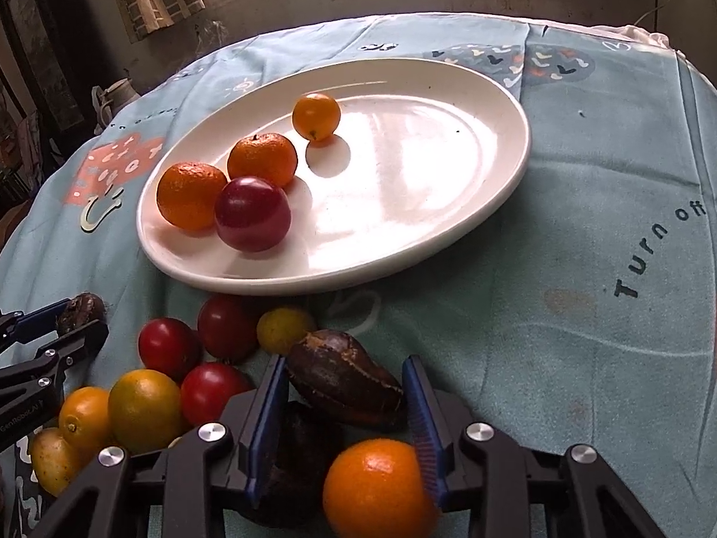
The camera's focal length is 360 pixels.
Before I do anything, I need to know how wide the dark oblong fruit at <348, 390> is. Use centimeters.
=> about 2.4 centimeters
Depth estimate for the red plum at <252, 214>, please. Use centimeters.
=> about 16.6 centimeters
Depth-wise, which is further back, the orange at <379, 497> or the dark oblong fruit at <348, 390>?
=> the dark oblong fruit
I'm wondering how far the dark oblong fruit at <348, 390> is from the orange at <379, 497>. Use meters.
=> about 0.036 meters
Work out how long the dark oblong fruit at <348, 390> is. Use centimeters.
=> about 4.3 centimeters
